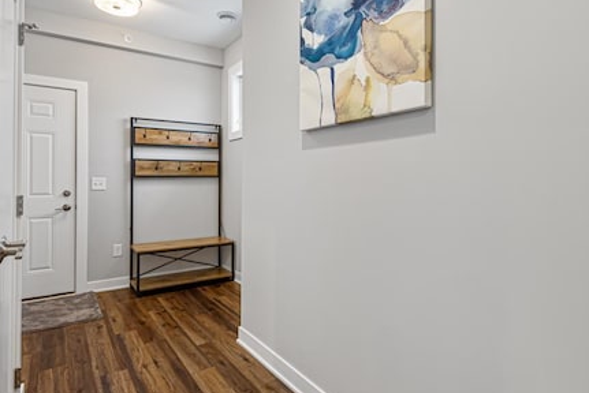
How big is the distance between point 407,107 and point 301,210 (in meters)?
0.83

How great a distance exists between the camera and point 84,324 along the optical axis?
278 cm

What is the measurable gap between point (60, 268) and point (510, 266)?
3.72 metres

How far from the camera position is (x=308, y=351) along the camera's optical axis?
1878 millimetres

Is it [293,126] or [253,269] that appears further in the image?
[253,269]

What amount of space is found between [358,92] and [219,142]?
116 inches

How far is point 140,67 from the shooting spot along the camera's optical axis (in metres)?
3.75

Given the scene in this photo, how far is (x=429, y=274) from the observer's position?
1.27 m

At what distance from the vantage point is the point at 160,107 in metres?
3.86

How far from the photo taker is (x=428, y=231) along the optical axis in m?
1.27

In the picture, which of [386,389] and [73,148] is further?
[73,148]

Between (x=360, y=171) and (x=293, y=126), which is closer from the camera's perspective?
(x=360, y=171)

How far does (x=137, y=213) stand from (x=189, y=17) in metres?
2.02

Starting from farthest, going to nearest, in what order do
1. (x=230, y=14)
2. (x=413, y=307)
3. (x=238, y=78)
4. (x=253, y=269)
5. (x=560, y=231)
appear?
(x=238, y=78), (x=230, y=14), (x=253, y=269), (x=413, y=307), (x=560, y=231)

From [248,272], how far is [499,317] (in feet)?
5.39

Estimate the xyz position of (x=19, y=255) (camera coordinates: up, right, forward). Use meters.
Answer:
(-0.22, -1.00, 1.33)

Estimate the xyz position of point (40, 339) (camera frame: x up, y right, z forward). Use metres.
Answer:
(-0.98, -1.76, 2.52)

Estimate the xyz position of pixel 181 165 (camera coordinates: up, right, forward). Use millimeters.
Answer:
(339, -1244, 3958)

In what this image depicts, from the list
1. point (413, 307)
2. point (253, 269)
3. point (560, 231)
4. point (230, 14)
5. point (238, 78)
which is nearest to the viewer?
point (560, 231)

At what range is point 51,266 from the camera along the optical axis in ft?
11.1

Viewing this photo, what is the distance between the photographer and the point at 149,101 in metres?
3.81

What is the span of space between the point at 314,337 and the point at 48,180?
2942 millimetres

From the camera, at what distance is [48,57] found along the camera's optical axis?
3312mm
